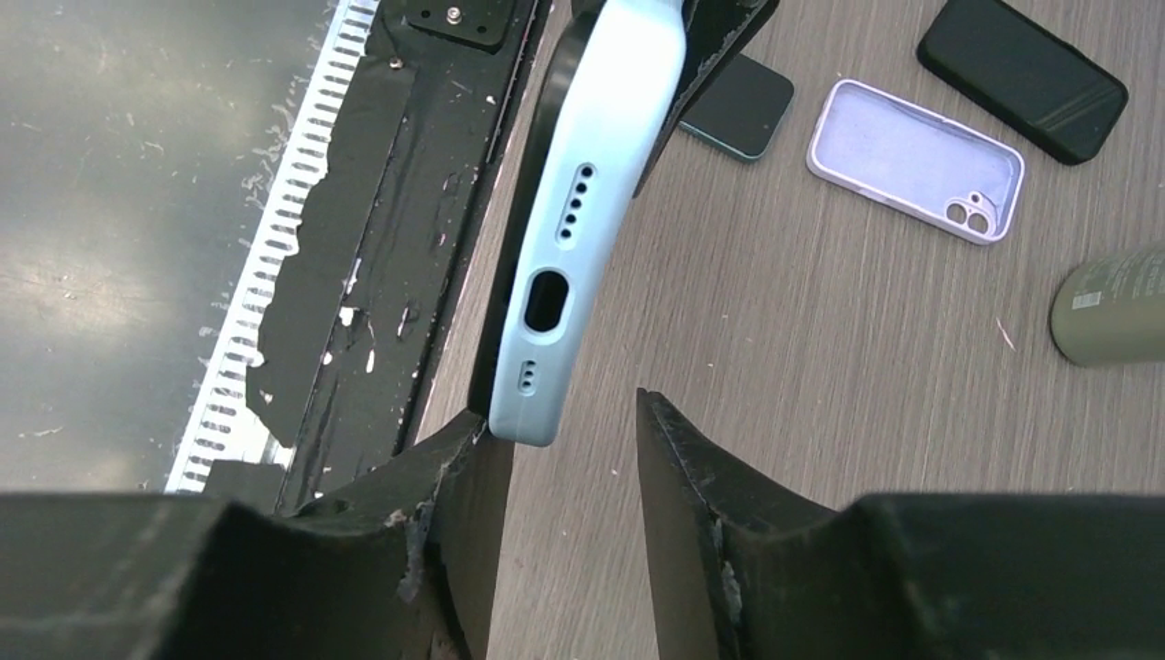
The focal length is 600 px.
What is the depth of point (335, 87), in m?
0.40
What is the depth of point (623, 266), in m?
0.40
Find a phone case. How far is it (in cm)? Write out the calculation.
Pixel: (900, 154)
Endpoints: (819, 120), (1014, 203)
Size in the image = √((1014 − 819)² + (203 − 120)²) = 212 px
True size ≈ 15.3 cm
Depth = focal length × true size / size in the image = 600 × 15.3 / 212 = 43.3 cm
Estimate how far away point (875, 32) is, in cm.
44.1
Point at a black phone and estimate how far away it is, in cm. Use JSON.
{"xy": [734, 116], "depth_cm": 41.6}
